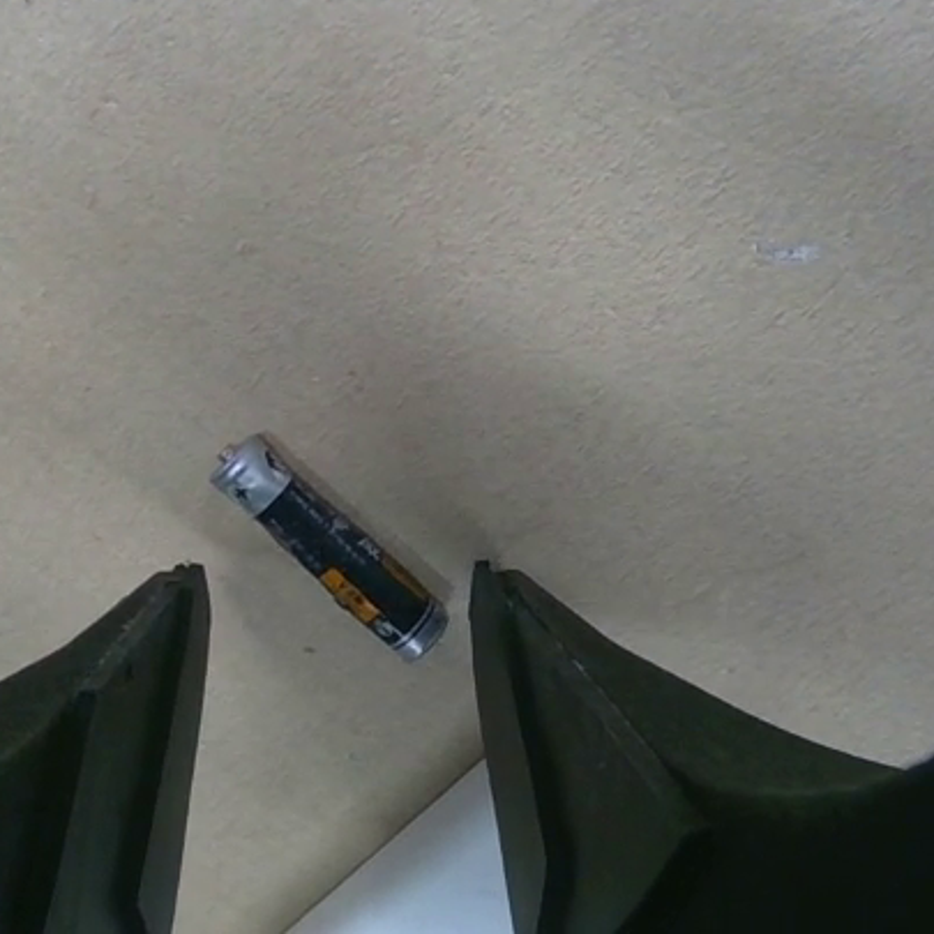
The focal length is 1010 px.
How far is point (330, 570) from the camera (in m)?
0.155
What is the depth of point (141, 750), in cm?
10.0
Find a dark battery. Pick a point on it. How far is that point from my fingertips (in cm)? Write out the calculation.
Where the fingertips would meet: at (339, 572), depth: about 14.8 cm
Dark battery: at (270, 485), depth: about 15.3 cm
Forward = object depth - fingertip depth = 15.3 - 14.8 = 0.5 cm
Right of the fingertips: about -1.1 cm
Down from the fingertips: about -1.2 cm
Distance = sqrt(forward^2 + right^2 + down^2) = sqrt(0.5^2 + (-1.1)^2 + (-1.2)^2) = 1.7 cm
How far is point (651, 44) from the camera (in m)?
0.122
